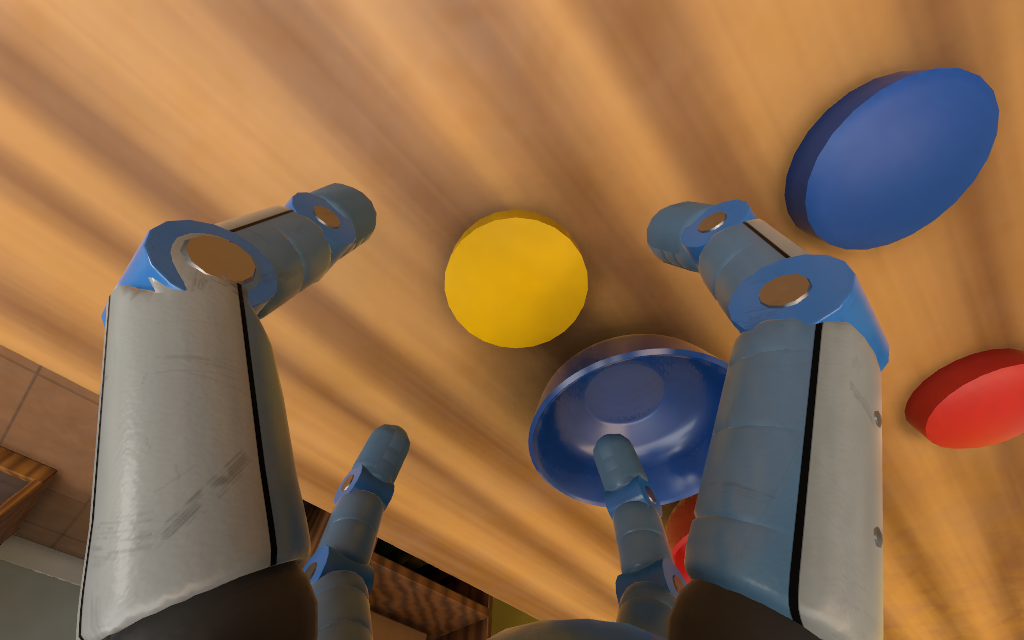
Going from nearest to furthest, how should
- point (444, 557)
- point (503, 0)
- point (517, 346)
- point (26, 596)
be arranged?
point (503, 0) → point (517, 346) → point (444, 557) → point (26, 596)

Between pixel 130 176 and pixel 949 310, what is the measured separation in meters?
0.389

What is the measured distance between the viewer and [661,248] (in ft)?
0.345

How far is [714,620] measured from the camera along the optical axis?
0.038 m

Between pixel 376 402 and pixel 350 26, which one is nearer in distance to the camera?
pixel 350 26

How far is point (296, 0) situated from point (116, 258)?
149mm

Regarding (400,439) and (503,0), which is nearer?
(503,0)

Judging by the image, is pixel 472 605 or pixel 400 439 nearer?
pixel 400 439

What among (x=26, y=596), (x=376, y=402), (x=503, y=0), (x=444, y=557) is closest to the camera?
(x=503, y=0)

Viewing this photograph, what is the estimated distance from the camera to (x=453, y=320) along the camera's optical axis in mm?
189

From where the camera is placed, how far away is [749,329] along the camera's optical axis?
60 mm

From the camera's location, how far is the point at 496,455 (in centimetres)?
24.2

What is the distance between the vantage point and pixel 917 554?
29.9 centimetres

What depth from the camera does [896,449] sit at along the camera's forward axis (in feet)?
0.772

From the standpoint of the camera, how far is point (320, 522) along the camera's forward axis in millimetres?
1101

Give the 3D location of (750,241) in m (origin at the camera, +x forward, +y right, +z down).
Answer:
(0.074, 0.049, -0.016)

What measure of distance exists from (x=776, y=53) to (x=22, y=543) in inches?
115.70

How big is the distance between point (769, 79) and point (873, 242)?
80 mm

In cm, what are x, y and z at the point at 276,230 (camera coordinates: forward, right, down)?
(7.1, -4.6, -1.8)

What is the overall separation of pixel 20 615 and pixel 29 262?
2594 mm

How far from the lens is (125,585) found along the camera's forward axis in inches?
1.32

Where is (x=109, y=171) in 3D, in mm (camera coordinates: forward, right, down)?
(154, -171, -63)

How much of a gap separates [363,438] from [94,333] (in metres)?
0.152
